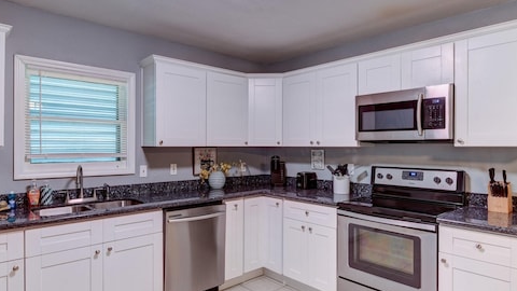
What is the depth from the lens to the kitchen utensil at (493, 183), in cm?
237.9
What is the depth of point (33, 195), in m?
2.564
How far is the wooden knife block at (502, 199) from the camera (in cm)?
233.0
